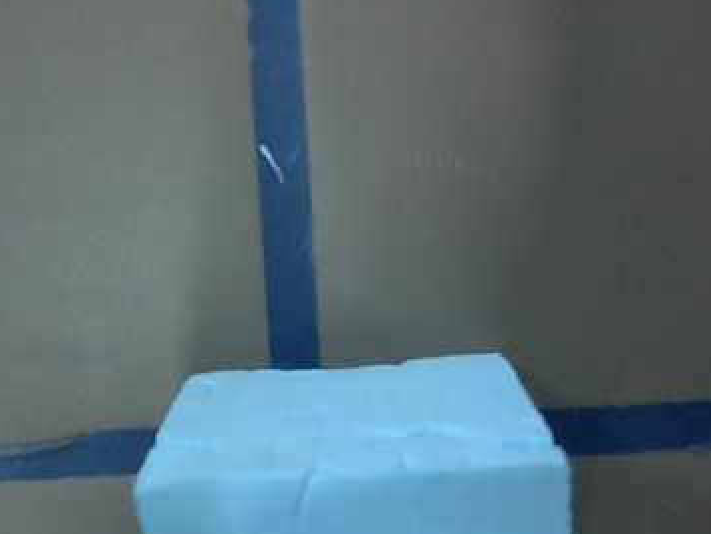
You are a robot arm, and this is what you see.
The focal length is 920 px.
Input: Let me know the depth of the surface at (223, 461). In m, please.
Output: 0.126
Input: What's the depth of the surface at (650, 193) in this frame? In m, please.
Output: 0.180
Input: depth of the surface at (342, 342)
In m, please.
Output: 0.183
